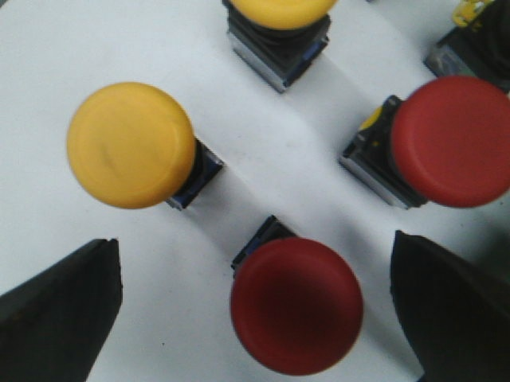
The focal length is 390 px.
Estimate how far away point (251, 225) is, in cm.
19.0
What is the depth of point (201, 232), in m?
0.191
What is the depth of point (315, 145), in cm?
19.2
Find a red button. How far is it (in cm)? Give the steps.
Location: (296, 304)
Endpoints: (234, 273), (356, 339)
Size in pixels = sqrt((356 - 234)**2 + (339 - 273)**2) = 139 px
Physical size ~ 4.0 cm
Depth = focal length * physical size / size in pixels = 390 * 4.0 / 139 = 11.2 cm
